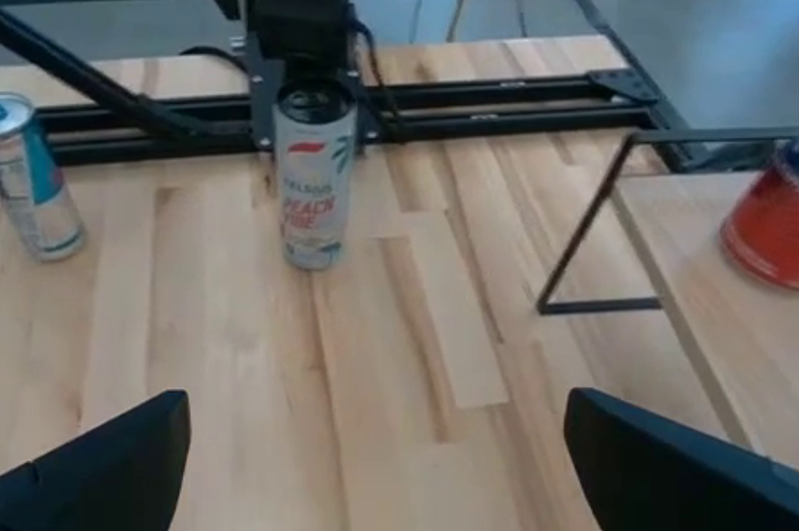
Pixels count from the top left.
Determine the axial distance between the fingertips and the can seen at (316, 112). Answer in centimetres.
31.6cm.
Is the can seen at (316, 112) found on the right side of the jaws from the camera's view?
No.
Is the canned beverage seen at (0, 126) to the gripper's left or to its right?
Left.
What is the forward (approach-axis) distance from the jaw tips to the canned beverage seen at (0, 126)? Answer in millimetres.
330mm.
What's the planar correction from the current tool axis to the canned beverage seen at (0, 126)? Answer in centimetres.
24.1cm to the left and 3.4cm up.
